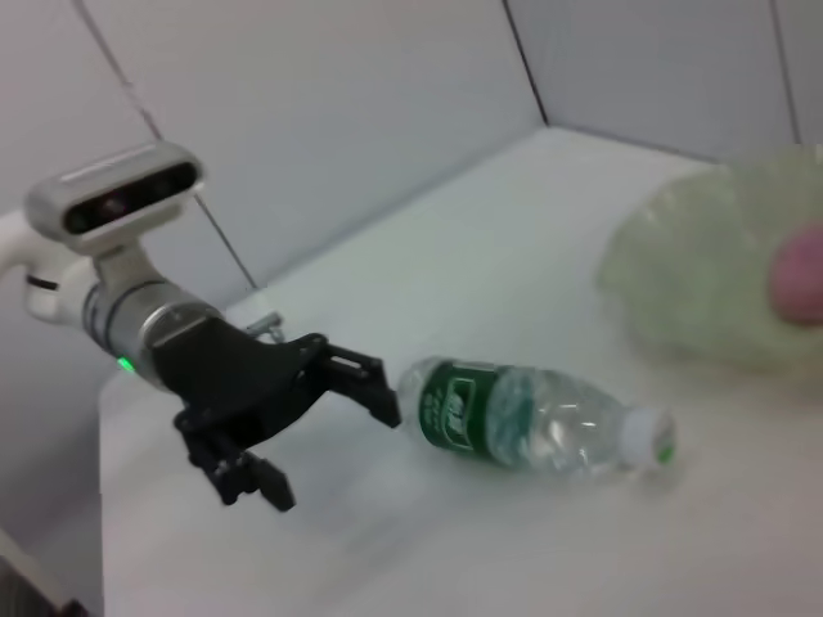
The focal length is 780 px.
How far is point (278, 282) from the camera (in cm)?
89.6
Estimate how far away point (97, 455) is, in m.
0.915
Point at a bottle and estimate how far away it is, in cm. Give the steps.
Location: (526, 417)
Edges: (412, 405), (676, 438)
Size in pixels = sqrt((676 - 412)^2 + (438 - 405)^2) = 266 px
Physical size ≈ 16.0 cm
Depth = focal length * physical size / size in pixels = 780 * 16.0 / 266 = 46.9 cm
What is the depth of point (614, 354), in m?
0.533
